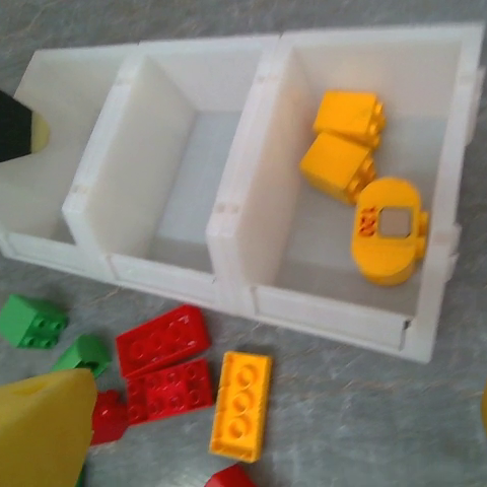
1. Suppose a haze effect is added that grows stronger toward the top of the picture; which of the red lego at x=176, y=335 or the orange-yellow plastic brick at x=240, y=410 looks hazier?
The red lego.
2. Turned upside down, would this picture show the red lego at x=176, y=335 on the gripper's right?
Yes.
